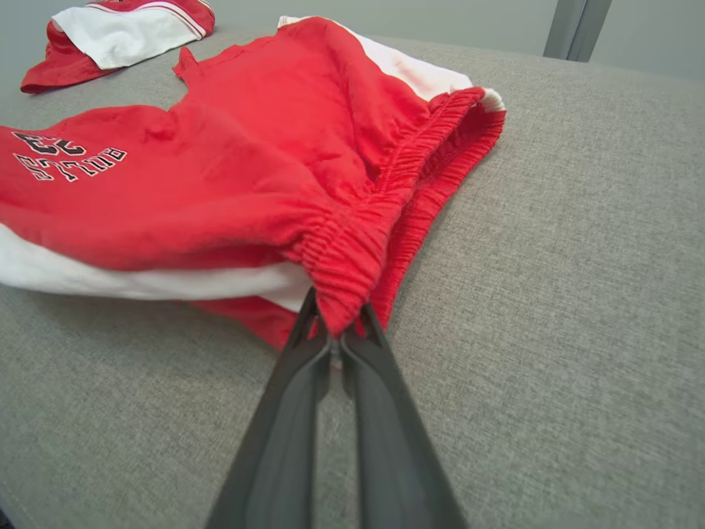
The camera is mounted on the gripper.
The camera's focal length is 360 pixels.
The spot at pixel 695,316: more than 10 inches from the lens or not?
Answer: No.
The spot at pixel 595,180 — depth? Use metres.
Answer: 0.18 metres.
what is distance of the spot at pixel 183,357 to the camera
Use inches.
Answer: 6 inches.
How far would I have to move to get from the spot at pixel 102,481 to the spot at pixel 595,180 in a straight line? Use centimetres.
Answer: 25 centimetres.
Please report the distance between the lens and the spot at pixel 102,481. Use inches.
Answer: 5 inches.
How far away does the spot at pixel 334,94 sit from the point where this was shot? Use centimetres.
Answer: 21 centimetres.
